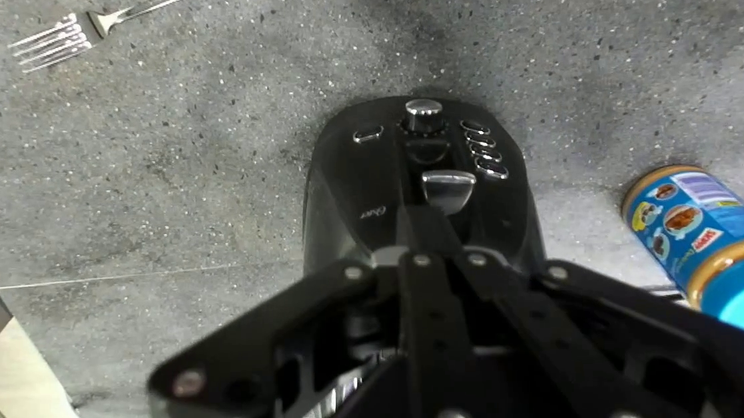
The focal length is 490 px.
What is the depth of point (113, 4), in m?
0.333
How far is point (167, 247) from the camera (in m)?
0.444
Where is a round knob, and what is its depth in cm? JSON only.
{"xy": [425, 122], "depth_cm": 30.2}
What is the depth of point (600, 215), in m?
0.428
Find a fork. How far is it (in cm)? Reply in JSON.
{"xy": [78, 32], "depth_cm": 33.9}
